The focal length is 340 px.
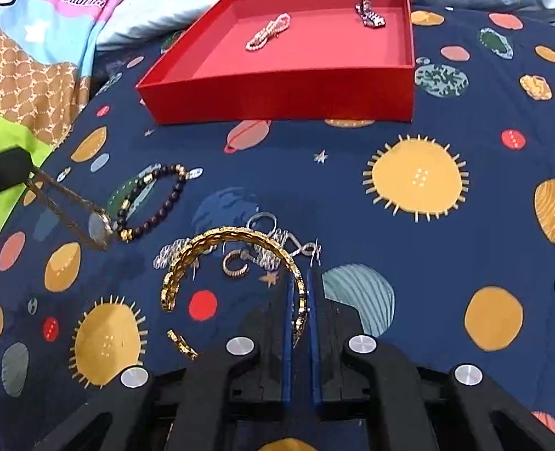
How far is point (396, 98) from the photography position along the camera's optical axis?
0.220 meters

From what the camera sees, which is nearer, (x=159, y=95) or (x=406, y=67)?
(x=406, y=67)

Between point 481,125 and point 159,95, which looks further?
point 159,95

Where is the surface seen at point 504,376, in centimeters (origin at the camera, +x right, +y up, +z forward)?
(11.2, -8.0, 13.1)

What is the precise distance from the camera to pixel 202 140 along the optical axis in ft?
0.935

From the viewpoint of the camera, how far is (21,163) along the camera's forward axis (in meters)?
0.126

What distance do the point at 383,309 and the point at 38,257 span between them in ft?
0.970

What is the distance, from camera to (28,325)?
224mm

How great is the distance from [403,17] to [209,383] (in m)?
0.417

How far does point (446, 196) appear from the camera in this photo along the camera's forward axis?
0.195m

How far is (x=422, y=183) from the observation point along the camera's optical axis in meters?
0.205

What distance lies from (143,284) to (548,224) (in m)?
0.270

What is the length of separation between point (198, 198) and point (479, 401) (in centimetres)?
22.5

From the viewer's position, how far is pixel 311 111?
25.3cm

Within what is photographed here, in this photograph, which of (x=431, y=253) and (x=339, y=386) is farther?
(x=431, y=253)

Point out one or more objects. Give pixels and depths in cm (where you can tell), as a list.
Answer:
- tray (278, 101): 25.3 cm
- dark beaded bracelet (157, 200)
- gold chain bangle (234, 238)
- watch (80, 214)
- navy planet-print cloth (492, 211): 18.1 cm

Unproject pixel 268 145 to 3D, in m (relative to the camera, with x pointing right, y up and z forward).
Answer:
(-0.007, 0.062, 0.258)

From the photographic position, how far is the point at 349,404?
2.71 inches
